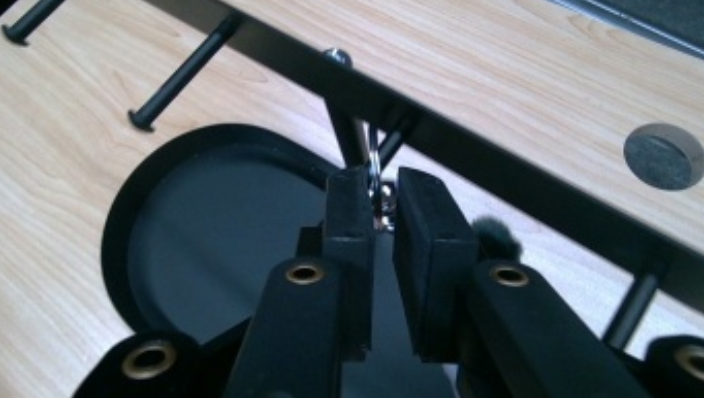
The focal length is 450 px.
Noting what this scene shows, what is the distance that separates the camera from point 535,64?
33.3 centimetres

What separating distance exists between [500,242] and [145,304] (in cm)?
23.8

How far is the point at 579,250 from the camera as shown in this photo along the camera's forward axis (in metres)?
0.288

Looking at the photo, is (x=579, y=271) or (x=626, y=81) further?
(x=626, y=81)

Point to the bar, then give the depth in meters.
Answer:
[525, 178], 0.101 meters

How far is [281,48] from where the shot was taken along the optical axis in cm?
12.1

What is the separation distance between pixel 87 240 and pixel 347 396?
0.215 m

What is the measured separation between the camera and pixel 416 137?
3.95 inches

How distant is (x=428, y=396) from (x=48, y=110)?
36.4cm

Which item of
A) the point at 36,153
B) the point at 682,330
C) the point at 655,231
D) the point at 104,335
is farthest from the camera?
the point at 36,153

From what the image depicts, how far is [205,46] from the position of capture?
0.442 ft

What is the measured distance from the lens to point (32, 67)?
37.9 cm

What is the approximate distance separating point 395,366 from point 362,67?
0.218m

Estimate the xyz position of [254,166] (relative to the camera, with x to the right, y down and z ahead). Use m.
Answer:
(-0.070, -0.024, 0.322)

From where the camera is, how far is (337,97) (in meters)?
0.127

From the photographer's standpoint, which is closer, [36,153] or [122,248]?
[122,248]

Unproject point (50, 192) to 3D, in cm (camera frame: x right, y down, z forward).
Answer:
(-23.0, -0.5, 33.5)

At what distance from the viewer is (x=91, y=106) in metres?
0.359
